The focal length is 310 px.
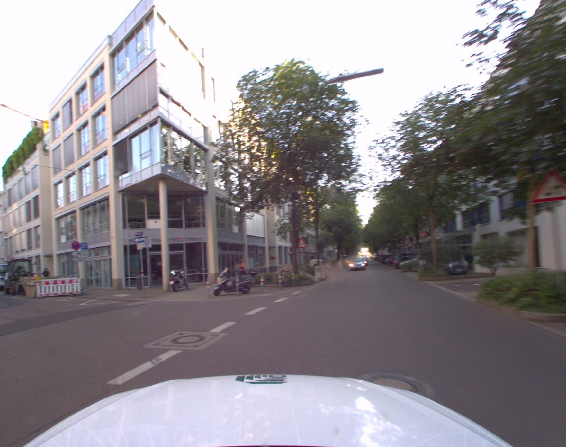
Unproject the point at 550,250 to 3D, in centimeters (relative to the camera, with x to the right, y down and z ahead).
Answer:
(1507, 160, 1903)

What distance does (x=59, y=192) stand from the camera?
27.5 meters

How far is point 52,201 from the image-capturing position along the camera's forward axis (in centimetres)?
2809

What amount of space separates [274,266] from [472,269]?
2290cm

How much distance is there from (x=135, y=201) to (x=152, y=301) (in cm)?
1365

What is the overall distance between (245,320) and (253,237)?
2338 cm

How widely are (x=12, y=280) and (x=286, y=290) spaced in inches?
791

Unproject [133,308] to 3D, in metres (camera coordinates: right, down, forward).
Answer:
(-5.49, 3.06, 10.70)

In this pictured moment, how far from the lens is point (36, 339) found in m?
6.38

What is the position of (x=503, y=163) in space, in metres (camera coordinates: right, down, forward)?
(6.12, -1.61, 9.56)

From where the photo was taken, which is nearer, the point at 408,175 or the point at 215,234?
the point at 408,175

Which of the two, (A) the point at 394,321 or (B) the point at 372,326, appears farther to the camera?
(A) the point at 394,321

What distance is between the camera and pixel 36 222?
31.2 m

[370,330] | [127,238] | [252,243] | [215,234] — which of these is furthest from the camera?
[252,243]

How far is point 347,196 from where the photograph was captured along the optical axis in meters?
26.0

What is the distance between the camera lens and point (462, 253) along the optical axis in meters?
24.7

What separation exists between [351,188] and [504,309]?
20.0m

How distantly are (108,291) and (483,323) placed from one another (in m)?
19.8

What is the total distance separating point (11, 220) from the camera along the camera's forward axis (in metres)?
37.9

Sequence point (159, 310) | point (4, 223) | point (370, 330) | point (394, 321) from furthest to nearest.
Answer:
point (4, 223) > point (159, 310) > point (394, 321) > point (370, 330)

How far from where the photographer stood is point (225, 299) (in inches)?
528

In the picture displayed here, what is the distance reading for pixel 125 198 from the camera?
21.8 meters

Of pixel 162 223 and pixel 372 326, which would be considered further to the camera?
pixel 162 223
